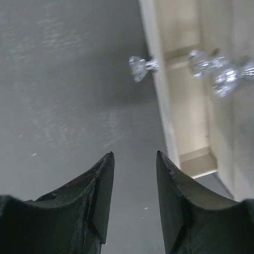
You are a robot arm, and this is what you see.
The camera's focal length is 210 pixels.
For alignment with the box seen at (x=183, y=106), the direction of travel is right.
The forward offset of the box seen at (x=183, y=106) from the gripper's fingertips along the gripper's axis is 6.6 cm.
